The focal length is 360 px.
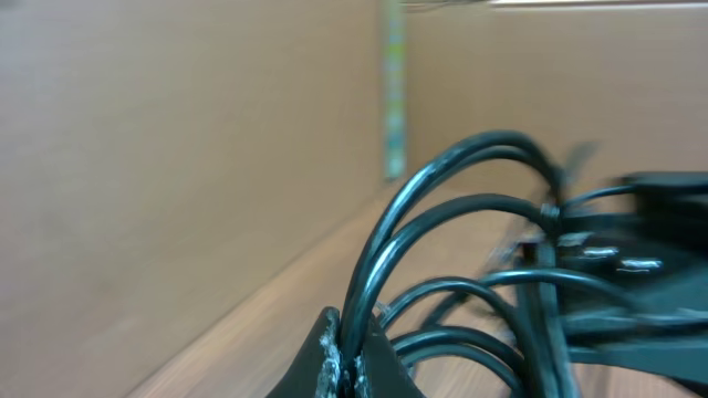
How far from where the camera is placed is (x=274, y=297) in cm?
68.0

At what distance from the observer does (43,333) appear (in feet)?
1.428

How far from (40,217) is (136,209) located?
101 millimetres

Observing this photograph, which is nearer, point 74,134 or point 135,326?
point 74,134

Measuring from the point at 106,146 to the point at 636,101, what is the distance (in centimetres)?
82.6

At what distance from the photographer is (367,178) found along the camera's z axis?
2.997ft

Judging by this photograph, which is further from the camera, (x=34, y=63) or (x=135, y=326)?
(x=135, y=326)

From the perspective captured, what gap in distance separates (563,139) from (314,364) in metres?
0.804

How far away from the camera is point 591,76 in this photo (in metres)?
0.648

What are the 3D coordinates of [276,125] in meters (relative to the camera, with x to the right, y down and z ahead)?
(-0.140, -0.131, 0.635)

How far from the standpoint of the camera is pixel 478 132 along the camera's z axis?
831 mm

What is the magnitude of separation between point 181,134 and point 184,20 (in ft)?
0.489

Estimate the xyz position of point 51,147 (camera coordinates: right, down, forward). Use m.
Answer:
(-0.335, -0.057, 0.393)

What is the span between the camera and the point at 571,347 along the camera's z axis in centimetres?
14.0

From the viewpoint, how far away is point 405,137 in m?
0.966

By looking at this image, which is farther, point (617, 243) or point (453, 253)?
point (453, 253)

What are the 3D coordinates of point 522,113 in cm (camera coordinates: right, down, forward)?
(35.1, -18.1, 75.0)

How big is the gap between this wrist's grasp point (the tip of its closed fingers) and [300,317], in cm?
57.4

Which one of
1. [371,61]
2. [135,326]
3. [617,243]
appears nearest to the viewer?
[617,243]

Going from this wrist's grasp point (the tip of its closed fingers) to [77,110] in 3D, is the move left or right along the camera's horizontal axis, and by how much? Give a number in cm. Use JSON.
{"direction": "left", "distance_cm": 31.2}

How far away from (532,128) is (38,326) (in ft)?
2.876

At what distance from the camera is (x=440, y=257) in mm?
736

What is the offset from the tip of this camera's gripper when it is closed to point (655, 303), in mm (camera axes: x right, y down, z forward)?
(112, 5, 37)

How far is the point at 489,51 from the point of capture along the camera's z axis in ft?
2.404

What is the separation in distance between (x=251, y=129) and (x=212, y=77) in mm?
105

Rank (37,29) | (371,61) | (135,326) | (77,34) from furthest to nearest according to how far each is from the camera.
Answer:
(371,61) > (135,326) > (77,34) > (37,29)

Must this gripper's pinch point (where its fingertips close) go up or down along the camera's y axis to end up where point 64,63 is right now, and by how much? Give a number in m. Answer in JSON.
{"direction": "up", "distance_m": 0.180}
